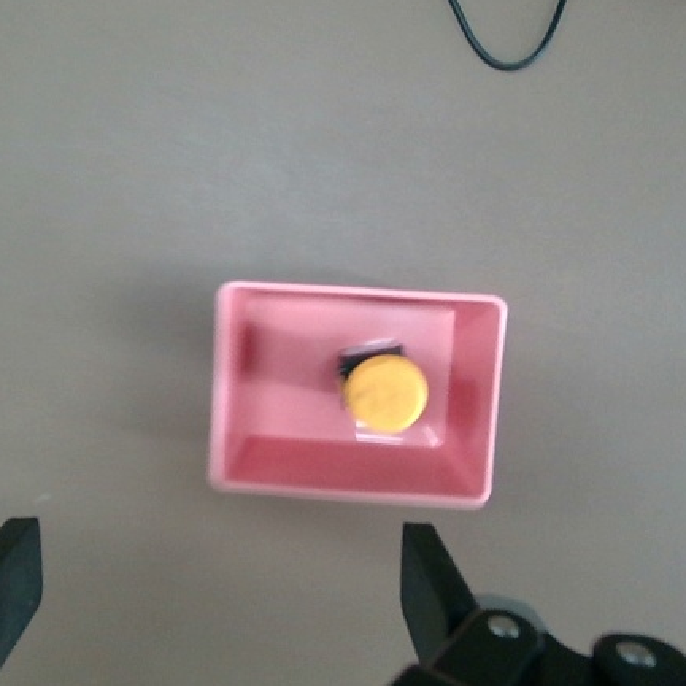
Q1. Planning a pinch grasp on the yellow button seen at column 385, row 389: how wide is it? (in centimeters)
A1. 3.9cm.

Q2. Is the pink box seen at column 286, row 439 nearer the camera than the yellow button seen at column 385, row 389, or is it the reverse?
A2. The yellow button.

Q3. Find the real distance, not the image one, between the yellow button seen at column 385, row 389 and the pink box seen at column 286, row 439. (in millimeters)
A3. 105mm.

